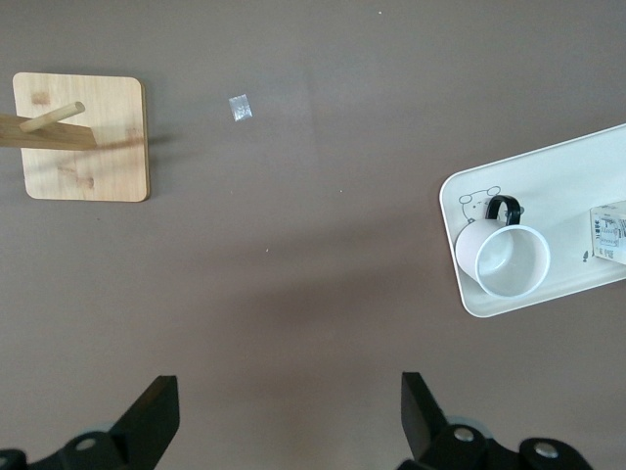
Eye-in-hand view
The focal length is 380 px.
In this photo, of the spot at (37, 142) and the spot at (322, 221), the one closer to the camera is the spot at (37, 142).
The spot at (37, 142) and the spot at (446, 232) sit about 0.51 metres from each other.
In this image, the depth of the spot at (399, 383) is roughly 0.58 metres.
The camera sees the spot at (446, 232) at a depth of 0.54 metres.
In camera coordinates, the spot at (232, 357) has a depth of 0.57 metres.
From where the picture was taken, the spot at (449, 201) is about 0.53 metres away.
